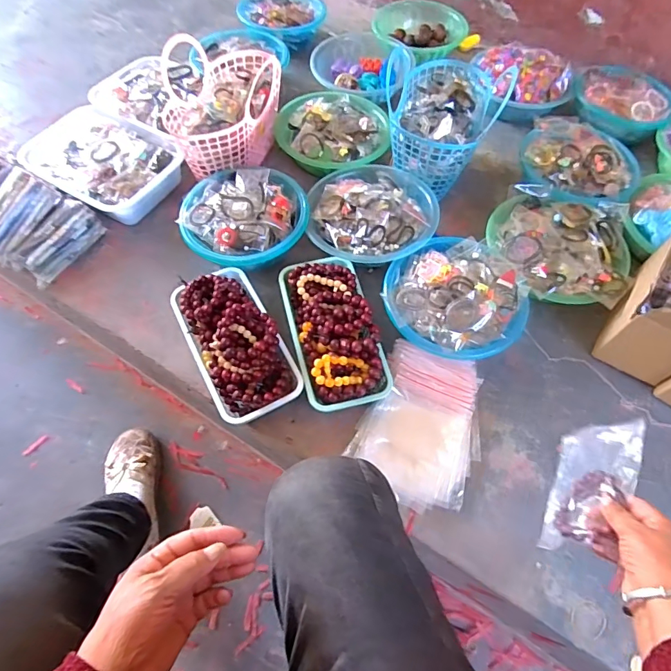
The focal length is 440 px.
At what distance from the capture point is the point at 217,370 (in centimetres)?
63.8

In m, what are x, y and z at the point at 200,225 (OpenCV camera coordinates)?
(-0.233, -0.191, 0.763)

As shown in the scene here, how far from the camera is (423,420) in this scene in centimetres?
65.4

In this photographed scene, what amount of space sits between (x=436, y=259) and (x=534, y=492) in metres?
0.38

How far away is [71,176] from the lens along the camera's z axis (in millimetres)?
830

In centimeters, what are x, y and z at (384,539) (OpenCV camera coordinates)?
(4.5, 18.5, 40.0)

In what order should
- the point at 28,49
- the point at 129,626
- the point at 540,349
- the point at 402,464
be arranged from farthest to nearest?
1. the point at 28,49
2. the point at 540,349
3. the point at 402,464
4. the point at 129,626

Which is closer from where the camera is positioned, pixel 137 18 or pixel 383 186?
pixel 383 186

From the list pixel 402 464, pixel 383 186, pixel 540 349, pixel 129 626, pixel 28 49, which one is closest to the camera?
pixel 129 626

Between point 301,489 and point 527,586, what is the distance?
374 mm

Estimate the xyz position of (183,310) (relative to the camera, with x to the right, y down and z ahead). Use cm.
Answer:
(-23.0, -3.8, 66.8)

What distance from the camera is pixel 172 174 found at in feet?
2.84

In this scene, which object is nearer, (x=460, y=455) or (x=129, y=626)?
(x=129, y=626)

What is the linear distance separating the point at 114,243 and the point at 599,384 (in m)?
0.89

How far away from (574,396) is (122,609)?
67.2 cm

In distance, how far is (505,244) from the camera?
75.8cm

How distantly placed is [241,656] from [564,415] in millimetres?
625

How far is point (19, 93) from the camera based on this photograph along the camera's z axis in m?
1.03

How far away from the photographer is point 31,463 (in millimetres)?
830

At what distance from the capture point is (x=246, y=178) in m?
0.79

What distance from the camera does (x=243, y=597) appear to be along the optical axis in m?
0.72

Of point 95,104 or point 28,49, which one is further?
point 28,49

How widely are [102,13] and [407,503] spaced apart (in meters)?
1.51
